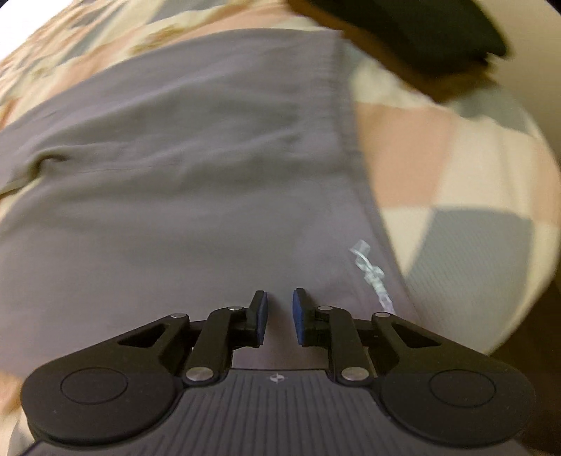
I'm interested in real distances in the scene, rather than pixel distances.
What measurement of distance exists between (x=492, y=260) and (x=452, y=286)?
0.047m

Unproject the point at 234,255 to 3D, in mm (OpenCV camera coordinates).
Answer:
(-29, 12, 169)

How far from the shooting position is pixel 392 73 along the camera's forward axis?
0.238 m

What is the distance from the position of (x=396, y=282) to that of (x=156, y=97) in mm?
257

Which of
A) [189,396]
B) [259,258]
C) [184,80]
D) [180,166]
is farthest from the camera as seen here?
[184,80]

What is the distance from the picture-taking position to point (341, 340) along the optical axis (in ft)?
0.244

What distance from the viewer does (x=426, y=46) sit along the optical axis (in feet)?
0.596

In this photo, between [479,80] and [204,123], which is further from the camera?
[479,80]

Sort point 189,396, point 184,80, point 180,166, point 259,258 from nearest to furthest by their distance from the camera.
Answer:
point 189,396, point 259,258, point 180,166, point 184,80

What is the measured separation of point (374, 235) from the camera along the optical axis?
156 millimetres

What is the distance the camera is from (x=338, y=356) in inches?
2.55

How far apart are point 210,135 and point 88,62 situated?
36.9 cm

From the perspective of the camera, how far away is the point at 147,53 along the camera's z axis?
0.256 metres

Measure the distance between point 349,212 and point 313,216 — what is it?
0.024 m

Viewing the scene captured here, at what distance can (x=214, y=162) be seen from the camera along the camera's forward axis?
18.8cm

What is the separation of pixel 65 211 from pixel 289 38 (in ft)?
0.989

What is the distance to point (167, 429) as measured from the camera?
3.8 cm

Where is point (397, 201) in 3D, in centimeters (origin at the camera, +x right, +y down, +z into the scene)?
(8.6, -2.6, 17.6)

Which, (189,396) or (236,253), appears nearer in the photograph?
(189,396)

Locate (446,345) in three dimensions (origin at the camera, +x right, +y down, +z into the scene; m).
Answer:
(0.050, 0.032, 0.062)

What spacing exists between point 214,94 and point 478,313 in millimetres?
282

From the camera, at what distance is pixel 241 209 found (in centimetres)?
17.9

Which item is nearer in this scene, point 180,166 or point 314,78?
point 180,166
